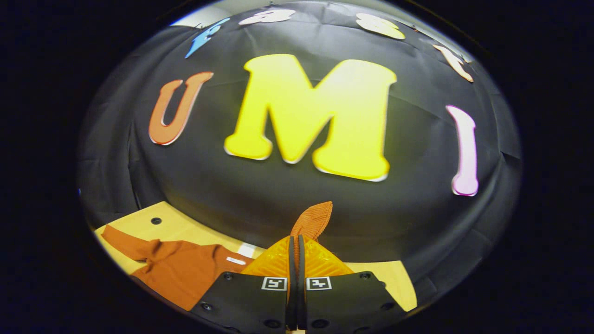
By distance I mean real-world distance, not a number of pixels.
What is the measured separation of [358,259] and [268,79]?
2.110 feet

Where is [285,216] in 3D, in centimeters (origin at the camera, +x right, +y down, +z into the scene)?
(-2.9, 12.2, 33.4)

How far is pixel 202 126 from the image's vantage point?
0.321m

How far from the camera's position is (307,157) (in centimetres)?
29.1

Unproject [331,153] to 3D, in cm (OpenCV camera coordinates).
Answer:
(6.6, -3.8, 28.2)

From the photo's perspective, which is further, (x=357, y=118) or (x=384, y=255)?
(x=384, y=255)

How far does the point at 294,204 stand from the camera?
31.8 cm

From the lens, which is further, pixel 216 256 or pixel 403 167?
pixel 216 256

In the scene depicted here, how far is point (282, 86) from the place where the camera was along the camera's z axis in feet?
0.905

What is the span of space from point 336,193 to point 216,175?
0.286 m

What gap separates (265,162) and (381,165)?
0.241m

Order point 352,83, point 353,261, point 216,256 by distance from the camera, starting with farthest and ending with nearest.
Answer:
point 353,261 → point 216,256 → point 352,83

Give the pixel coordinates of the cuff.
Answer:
(313, 217)

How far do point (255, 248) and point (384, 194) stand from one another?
1.459ft

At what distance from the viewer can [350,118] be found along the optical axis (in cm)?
26.6

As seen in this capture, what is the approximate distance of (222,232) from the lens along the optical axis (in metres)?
0.445

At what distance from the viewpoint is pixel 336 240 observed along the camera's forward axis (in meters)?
0.347

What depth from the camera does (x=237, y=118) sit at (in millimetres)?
303
